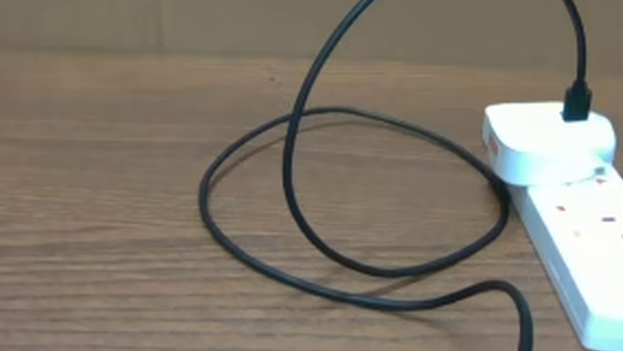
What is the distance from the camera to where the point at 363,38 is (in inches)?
24.05

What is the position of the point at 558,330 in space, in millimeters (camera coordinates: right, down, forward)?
(119, 73, 354)

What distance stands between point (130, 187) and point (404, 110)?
8.35 inches

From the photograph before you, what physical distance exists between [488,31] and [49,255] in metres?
0.392

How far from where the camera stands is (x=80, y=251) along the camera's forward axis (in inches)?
15.81

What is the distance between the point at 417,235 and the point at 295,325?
97 millimetres

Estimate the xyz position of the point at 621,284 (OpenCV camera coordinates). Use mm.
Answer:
(145, 50, 342)

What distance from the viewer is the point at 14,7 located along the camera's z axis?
62.6cm

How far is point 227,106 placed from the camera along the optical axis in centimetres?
54.7

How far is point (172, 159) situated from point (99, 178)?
49 mm

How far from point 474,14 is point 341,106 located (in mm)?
148

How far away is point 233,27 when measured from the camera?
2.022ft

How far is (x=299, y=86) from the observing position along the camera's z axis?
22.73 inches

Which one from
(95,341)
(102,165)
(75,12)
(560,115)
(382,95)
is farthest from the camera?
(75,12)

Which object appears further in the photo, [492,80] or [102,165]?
[492,80]

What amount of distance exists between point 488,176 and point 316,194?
11.1 centimetres

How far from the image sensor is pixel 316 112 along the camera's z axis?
21.09 inches

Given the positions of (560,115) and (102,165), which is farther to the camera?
(102,165)

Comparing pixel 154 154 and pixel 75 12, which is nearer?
pixel 154 154

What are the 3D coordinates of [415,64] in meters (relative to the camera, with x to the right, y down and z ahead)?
(0.090, -0.097, 0.612)

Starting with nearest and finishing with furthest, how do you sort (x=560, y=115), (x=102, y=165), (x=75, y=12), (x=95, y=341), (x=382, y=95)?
1. (x=95, y=341)
2. (x=560, y=115)
3. (x=102, y=165)
4. (x=382, y=95)
5. (x=75, y=12)

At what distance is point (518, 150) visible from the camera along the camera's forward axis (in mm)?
399

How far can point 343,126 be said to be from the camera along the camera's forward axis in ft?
1.707
